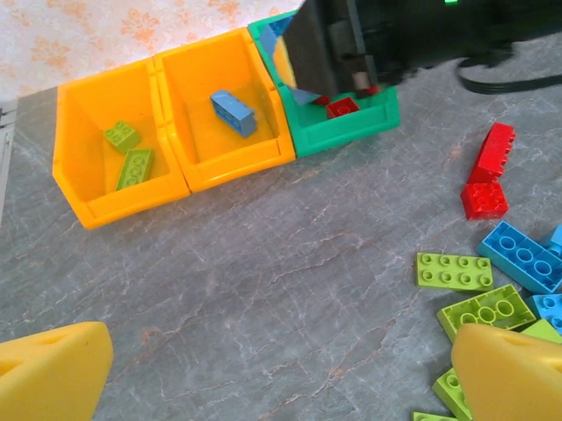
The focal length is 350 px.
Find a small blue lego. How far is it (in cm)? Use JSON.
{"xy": [231, 110], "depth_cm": 41.5}
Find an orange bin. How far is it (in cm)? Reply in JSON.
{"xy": [191, 66], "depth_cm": 43.4}
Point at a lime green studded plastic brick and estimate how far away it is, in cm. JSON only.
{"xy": [440, 271], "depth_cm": 31.5}
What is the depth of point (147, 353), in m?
0.324
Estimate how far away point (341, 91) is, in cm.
21.6
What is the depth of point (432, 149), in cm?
39.1
